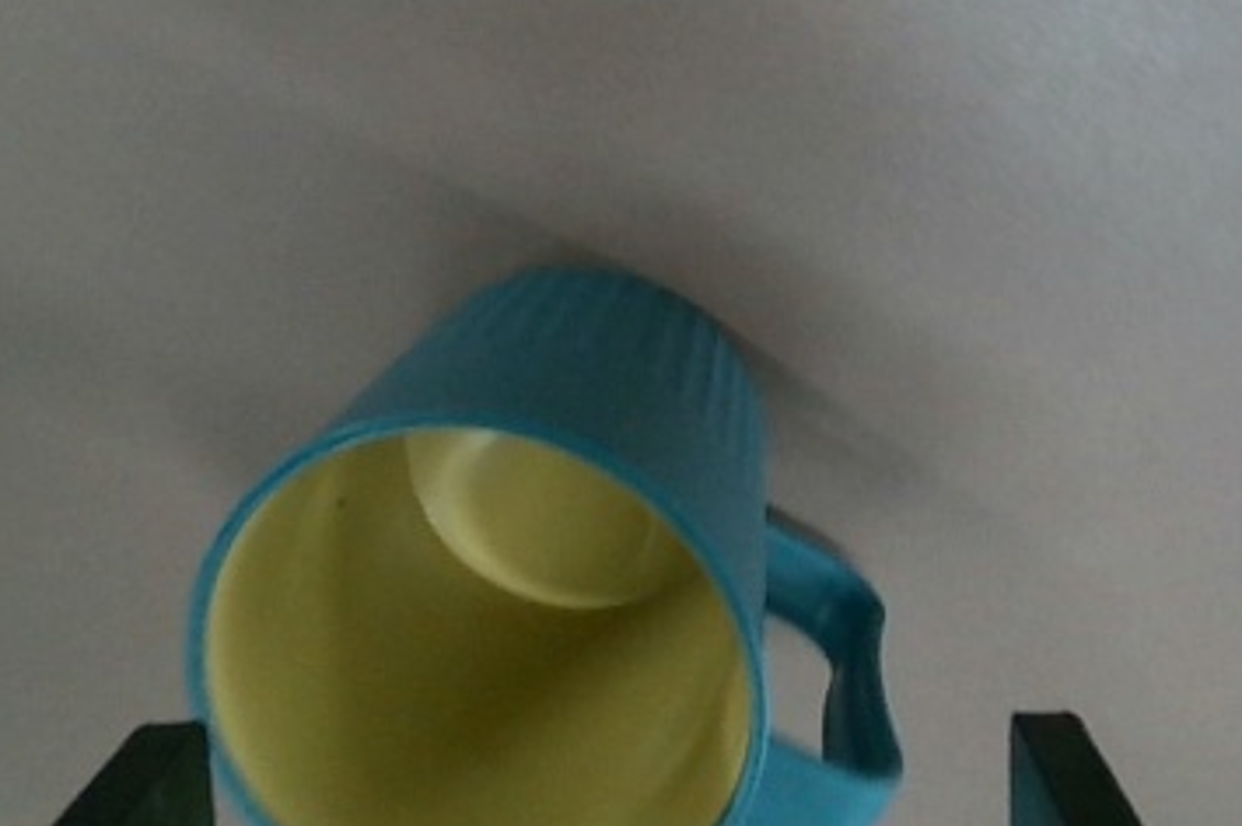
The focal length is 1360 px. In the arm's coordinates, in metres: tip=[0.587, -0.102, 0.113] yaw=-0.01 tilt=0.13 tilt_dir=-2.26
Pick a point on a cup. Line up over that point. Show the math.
Cup: pixel (477, 680)
Spot straight below the gripper: (687, 423)
Error right in the picture: about -0.038 m
Error up in the picture: about -0.040 m
Picture right, in the arm's axes = (cos(yaw), sin(yaw)) = (cos(-0.01), sin(-0.01)) = (1.000, -0.010)
Picture up, in the arm's axes = (-sin(yaw), cos(yaw)) = (0.010, 1.000)
Move = error right * picture right + error up * picture up = -0.038 * (1.000, -0.010) + (-0.040) * (0.010, 1.000) = (-0.038, -0.040) m
New position = tip + move = (0.587, -0.102) + (-0.038, -0.040) = (0.549, -0.142) m
Distance to move = sqrt((-0.038)^2 + (-0.040)^2) = 0.055 m
Already lined up (within 0.02 m)? 0.055 >= 0.02, so no
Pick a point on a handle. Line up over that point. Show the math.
Handle: pixel (837, 617)
Spot straight below the gripper: (687, 423)
Error right in the picture: about 0.030 m
Error up in the picture: about -0.038 m
Picture right, in the arm's axes = (cos(yaw), sin(yaw)) = (cos(-0.01), sin(-0.01)) = (1.000, -0.010)
Picture up, in the arm's axes = (-sin(yaw), cos(yaw)) = (0.010, 1.000)
Move = error right * picture right + error up * picture up = 0.030 * (1.000, -0.010) + (-0.038) * (0.010, 1.000) = (0.030, -0.038) m
New position = tip + move = (0.587, -0.102) + (0.030, -0.038) = (0.617, -0.140) m
Distance to move = sqrt(0.030^2 + (-0.038)^2) = 0.048 m
Already lined up (within 0.02 m)? 0.048 >= 0.02, so no
